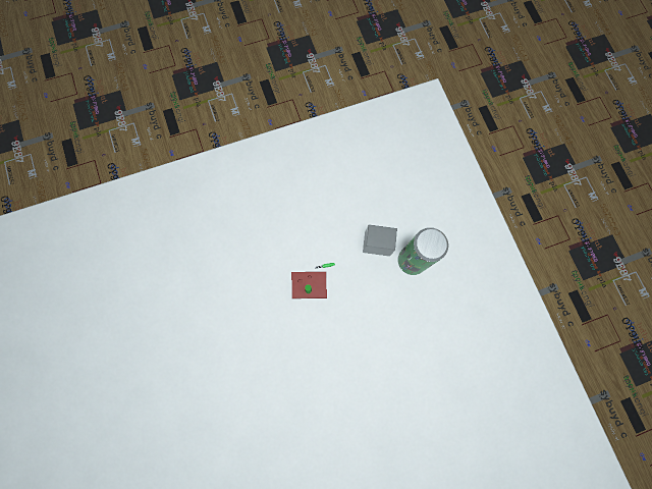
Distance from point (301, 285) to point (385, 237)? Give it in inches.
6.6 inches
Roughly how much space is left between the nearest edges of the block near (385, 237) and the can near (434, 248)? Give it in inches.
0.6 inches
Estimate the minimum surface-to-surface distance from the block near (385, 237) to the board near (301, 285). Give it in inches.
2.9 inches
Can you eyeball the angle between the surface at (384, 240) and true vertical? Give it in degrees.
90°
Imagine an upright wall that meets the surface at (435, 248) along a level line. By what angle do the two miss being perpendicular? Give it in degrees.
0°
